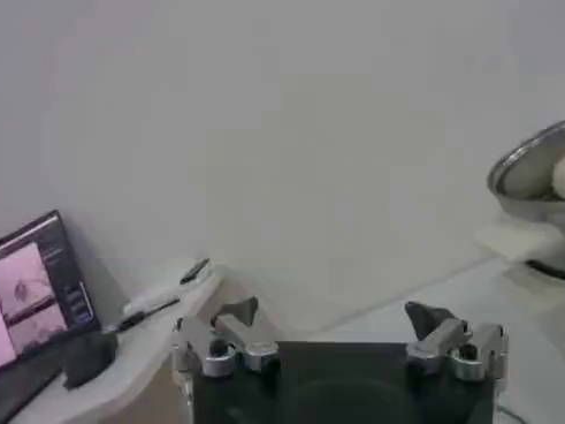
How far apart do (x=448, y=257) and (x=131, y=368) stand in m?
0.540

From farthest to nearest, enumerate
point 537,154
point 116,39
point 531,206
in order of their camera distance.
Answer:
point 116,39, point 537,154, point 531,206

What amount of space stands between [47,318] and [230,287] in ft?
1.138

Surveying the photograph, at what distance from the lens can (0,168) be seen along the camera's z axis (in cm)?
76.9

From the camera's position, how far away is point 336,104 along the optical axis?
25.32 inches

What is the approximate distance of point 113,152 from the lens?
727 millimetres

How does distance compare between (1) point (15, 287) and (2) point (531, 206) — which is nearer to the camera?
(2) point (531, 206)

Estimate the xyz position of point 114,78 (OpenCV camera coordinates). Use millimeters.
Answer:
(-294, -234, 692)

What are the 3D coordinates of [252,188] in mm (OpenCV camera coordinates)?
(-53, -43, 704)

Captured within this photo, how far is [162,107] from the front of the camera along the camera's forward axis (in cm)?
69.2

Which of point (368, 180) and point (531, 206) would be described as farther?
point (368, 180)

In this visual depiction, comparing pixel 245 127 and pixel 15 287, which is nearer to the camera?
pixel 245 127

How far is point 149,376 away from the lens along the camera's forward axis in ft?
1.496

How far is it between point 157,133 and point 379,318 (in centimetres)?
52.6

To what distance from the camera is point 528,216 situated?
0.306 metres

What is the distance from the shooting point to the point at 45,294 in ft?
2.478

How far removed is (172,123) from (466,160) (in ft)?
1.717

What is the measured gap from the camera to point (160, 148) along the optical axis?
2.333ft

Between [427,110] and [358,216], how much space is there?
0.218m

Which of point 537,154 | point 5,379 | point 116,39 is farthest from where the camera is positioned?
point 5,379

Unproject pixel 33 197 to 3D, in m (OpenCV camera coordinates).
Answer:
(-0.479, -0.028, 0.774)

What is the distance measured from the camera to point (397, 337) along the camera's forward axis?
604 millimetres

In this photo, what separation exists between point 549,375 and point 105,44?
814mm
